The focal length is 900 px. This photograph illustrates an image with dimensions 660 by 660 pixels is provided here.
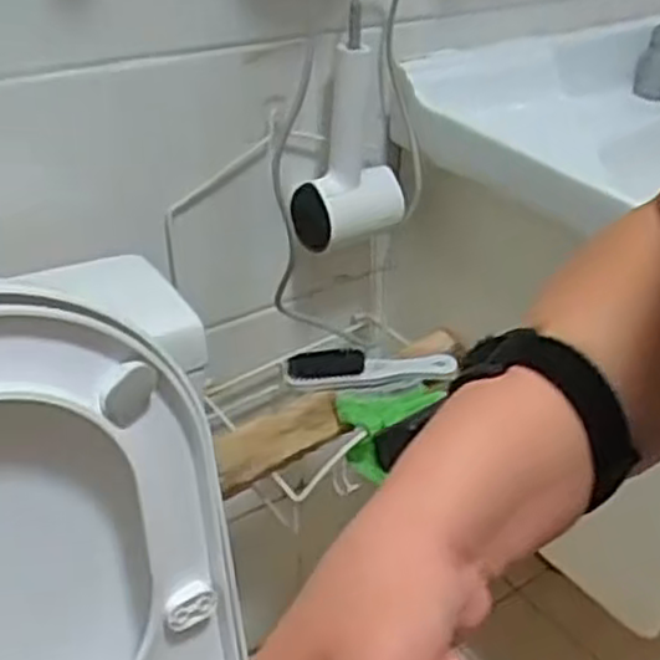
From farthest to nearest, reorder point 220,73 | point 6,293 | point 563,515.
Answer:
point 220,73 > point 6,293 > point 563,515

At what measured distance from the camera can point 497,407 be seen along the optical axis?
33.5 cm

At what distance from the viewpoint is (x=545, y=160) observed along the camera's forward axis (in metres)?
1.09

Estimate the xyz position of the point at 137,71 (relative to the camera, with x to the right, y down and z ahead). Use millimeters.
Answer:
(-164, -220, 760)

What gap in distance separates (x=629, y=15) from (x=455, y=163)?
14.44 inches

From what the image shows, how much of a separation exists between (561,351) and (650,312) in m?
0.04

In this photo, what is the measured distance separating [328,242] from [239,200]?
0.11 meters

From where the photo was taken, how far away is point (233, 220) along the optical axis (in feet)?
2.98

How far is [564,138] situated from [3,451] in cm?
77.0

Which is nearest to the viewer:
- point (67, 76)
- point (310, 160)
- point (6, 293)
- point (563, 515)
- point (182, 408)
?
point (563, 515)

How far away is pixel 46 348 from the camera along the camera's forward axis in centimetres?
58.5

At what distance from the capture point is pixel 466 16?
979mm

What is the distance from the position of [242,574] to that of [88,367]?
701 millimetres

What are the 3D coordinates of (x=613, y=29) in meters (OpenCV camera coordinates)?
(0.366, -0.388, 1.136)

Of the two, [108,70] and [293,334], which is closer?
[108,70]

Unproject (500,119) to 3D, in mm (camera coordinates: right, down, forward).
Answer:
(198, -244, 1032)

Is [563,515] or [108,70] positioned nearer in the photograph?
[563,515]

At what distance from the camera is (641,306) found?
0.35 metres

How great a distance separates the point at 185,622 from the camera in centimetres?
70.5

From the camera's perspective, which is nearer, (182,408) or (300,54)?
(182,408)

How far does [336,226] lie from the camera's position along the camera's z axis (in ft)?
3.04

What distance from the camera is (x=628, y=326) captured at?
1.160ft

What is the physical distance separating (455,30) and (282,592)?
77.5 cm
